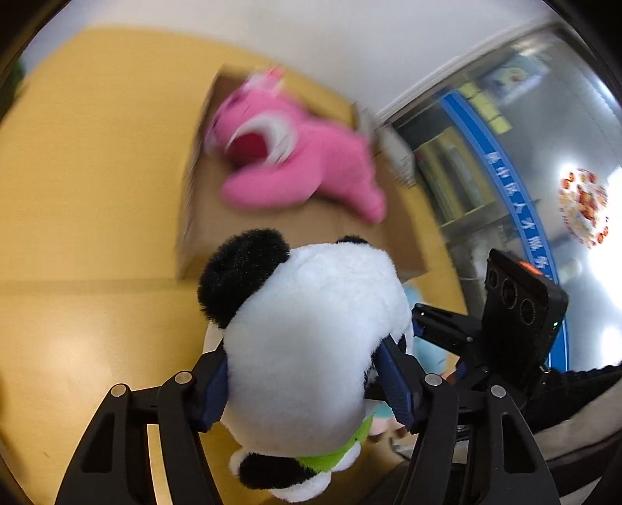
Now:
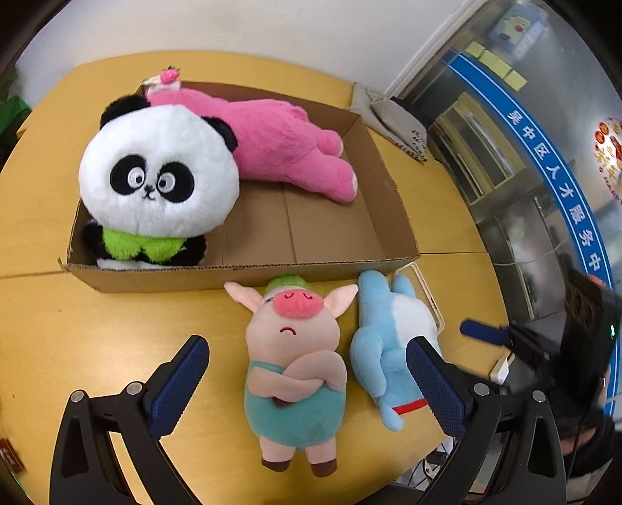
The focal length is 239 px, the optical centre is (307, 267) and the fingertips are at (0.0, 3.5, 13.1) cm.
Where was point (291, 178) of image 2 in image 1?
[348, 198]
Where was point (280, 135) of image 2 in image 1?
[352, 163]
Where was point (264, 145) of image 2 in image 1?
[341, 168]
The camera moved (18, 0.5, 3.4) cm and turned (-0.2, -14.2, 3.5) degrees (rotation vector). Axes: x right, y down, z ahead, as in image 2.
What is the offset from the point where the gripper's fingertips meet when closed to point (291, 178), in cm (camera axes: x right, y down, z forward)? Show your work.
In image 1: (348, 198)
Lens distortion: small
With the camera's turn undone = (348, 198) rotated by (0.2, 14.2, -3.5) degrees = (408, 187)
Shift in x = 408 − 291 = 117 px
Pixels from centre = 408 − 307 = 101 px
Depth = (focal length × move right − pixels from centre × move ahead) ÷ shift = (239 × 18 − 101 × 3.4) ÷ 117 = (4302 − 343.4) ÷ 117 = 3958.6 ÷ 117 = 33.8 cm
Right of the camera ≈ -2.4 cm
Down from the camera ≈ -13.2 cm
From the fingertips = (right, down, depth) − fingertips = (-2.4, -13.2, 33.8) − (0.0, 3.5, 13.1) = (-2.4, -16.7, 20.7) cm
Would closing now pinch that exact spot? no
